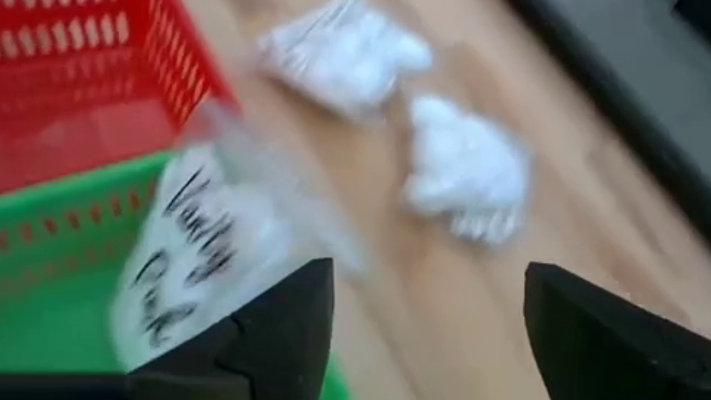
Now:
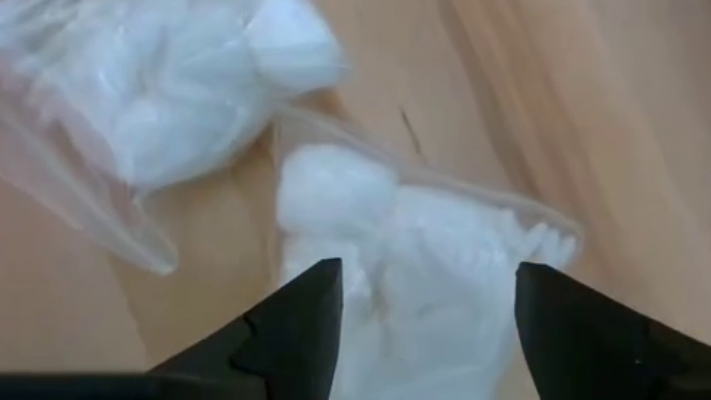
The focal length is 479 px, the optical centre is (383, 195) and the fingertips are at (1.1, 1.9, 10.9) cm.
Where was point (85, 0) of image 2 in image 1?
[331, 25]
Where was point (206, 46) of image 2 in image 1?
[382, 48]
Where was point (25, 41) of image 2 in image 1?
[303, 39]
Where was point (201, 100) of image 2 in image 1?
[382, 67]
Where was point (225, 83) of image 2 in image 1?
[389, 63]
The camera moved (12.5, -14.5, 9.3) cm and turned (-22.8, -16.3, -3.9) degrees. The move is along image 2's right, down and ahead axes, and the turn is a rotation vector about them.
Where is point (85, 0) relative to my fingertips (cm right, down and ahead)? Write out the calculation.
Same point in image 1: (331, 25)
Lens distortion: small
With the camera's turn undone = (331, 25) rotated by (22.8, 16.3, 3.9) degrees = (498, -247)
Disparity in x = 498 - 85 = 413 px
Pixels from centre = 498 - 383 = 115 px
Depth = (focal length * move right - pixels from centre * move ahead) / disparity = (479 * 12.5 - 115 * 9.3) / 413 = (5987.5 - 1069.5) / 413 = 4918 / 413 = 11.9 cm
Right of the camera = (x - centre x) * depth / focal length = (85 - 383) * 11.9 / 479 = -7.4 cm
Down from the camera = (y - centre y) * depth / focal length = (0 - 195) * 11.9 / 479 = -4.8 cm
Offset = (right, down, depth) - fingertips = (-7.4, -4.8, 11.9) - (1.1, 1.9, 10.9) = (-8.5, -6.7, 1.0) cm
Between the fingers? no
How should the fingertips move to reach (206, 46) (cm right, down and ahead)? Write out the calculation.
Same point in image 1: (382, 48)
Lens distortion: small
With the camera's turn undone = (382, 48) rotated by (22.8, 16.3, 3.9) degrees = (563, -216)
Disparity in x = 563 - 206 = 357 px
Pixels from centre = 563 - 383 = 180 px
Depth = (focal length * move right - pixels from centre * move ahead) / disparity = (479 * 12.5 - 180 * 9.3) / 357 = (5987.5 - 1674) / 357 = 4313.5 / 357 = 12.1 cm
Right of the camera = (x - centre x) * depth / focal length = (206 - 383) * 12.1 / 479 = -4.5 cm
Down from the camera = (y - centre y) * depth / focal length = (46 - 195) * 12.1 / 479 = -3.8 cm
Offset = (right, down, depth) - fingertips = (-4.5, -3.8, 12.1) - (1.1, 1.9, 10.9) = (-5.6, -5.7, 1.2) cm
Between the fingers? no
